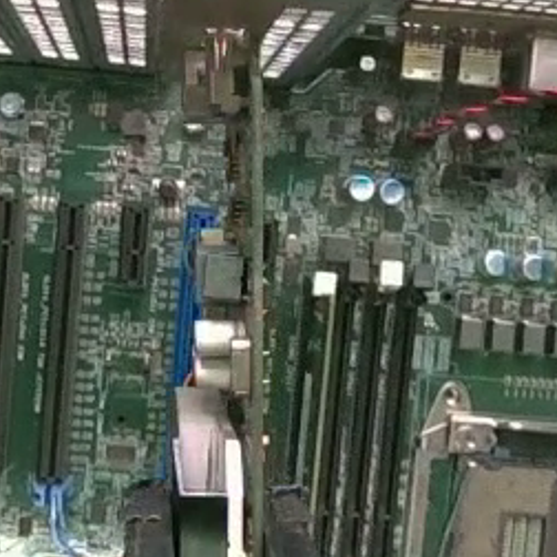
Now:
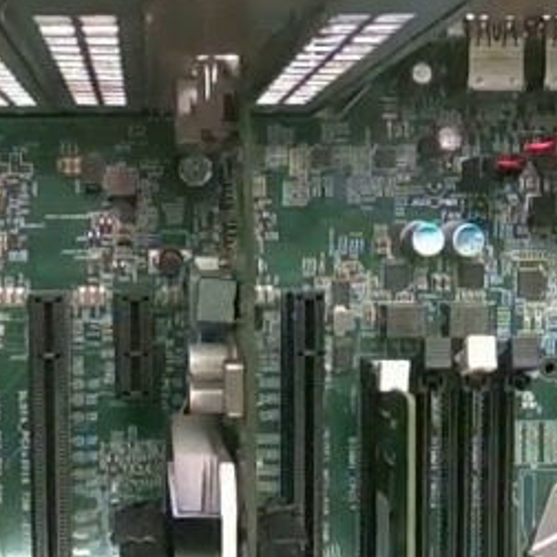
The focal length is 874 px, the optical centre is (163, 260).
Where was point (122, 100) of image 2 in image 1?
[143, 63]
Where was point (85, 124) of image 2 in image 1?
[112, 79]
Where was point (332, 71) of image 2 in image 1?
[290, 53]
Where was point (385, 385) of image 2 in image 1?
[318, 291]
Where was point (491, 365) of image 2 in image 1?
[398, 284]
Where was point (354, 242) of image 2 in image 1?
[308, 187]
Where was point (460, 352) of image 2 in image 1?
[377, 274]
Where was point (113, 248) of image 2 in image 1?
[125, 174]
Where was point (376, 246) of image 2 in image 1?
[324, 192]
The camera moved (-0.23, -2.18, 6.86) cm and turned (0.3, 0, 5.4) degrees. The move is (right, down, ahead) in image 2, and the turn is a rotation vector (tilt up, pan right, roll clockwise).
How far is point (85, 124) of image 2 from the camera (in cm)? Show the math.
Match in image 1: (112, 79)
Lens distortion: small
Without the rotation = (112, 79) rotated by (-0.3, 0, -5.4) degrees = (95, 89)
Parallax in y = 89 - 124 = -35 px
Pixels from centre = 89 - 260 = -171 px
Depth = (focal length * move down - pixels from centre * move ahead) / parallax = (874 * (-2.18) - (-171) * 6.86) / (-35) = (-1905.32 - (-1173.06)) / (-35) = -732.26 / (-35) = 20.9 cm
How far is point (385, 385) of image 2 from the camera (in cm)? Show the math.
Match in image 1: (318, 291)
Lens distortion: small
Without the rotation = (318, 291) rotated by (-0.3, 0, -5.4) degrees = (320, 281)
Parallax in y = 281 - 385 = -104 px
Pixels from centre = 281 - 260 = 21 px
Depth = (focal length * move down - pixels from centre * move ahead) / parallax = (874 * (-2.18) - 21 * 6.86) / (-104) = (-1905.32 - 144.06) / (-104) = -2049.38 / (-104) = 19.7 cm
